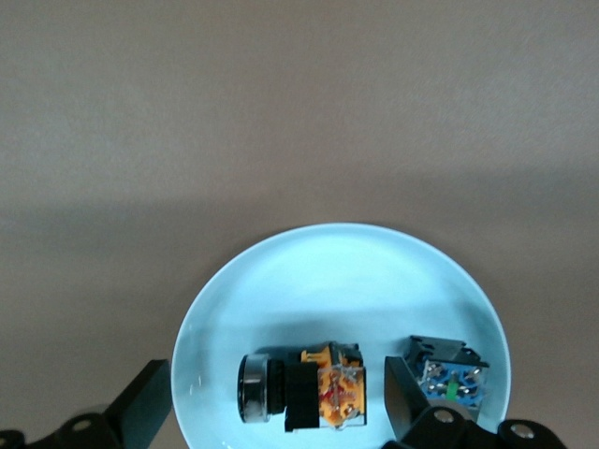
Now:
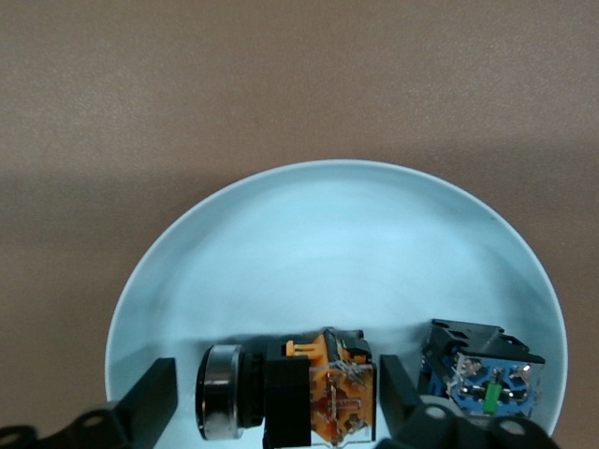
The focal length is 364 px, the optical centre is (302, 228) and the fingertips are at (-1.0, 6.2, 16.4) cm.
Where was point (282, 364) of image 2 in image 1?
[298, 368]
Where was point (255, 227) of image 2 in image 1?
[279, 267]
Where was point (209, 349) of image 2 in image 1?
[245, 356]
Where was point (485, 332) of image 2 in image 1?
[449, 345]
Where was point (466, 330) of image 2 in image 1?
[435, 343]
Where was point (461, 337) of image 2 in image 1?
[430, 348]
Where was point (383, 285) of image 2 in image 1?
[373, 309]
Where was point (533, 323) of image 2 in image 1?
[484, 337]
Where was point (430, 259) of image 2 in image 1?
[407, 290]
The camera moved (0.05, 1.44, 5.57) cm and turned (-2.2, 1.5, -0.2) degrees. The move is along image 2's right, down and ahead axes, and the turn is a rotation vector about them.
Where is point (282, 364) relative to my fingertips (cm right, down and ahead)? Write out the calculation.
Match in image 1: (298, 368)
Lens distortion: small, but the parallax is too slight for a reliable depth
Estimated depth ≈ 13.6 cm
Right of the camera = (x − centre x) × depth / focal length = (282 − 302) × 13.6 / 364 = -0.7 cm
Down from the camera = (y − centre y) × depth / focal length = (364 − 228) × 13.6 / 364 = 5.1 cm
From the fingertips = (right, down, depth) − fingertips = (-0.7, 5.1, 13.6) − (-1.0, 6.2, 16.4) = (0.3, -1.1, -2.8) cm
If I closed now, would that point be between the fingertips? maybe
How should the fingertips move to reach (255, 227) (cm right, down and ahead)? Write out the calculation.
Match in image 1: (279, 267)
Lens distortion: small
Corrected for the turn = (279, 267) rotated by (2.2, -1.5, 0.2) degrees = (269, 253)
Disparity in y = 253 − 227 = 26 px
Pixels from centre = 253 − 228 = 25 px
Depth = (focal length × move down − pixels from centre × move ahead) / disparity = (364 × 1.44 − 25 × 5.57) / 26 = (524.16 − 139.25) / 26 = 384.91 / 26 = 14.8 cm
Right of the camera = (x − centre x) × depth / focal length = (255 − 302) × 14.8 / 364 = -1.9 cm
Down from the camera = (y − centre y) × depth / focal length = (227 − 228) × 14.8 / 364 = 0.0 cm
From the fingertips = (right, down, depth) − fingertips = (-1.9, 0.0, 14.8) − (-1.0, 6.2, 16.4) = (-0.9, -6.2, -1.6) cm
If I closed now, would that point be between the fingertips? no
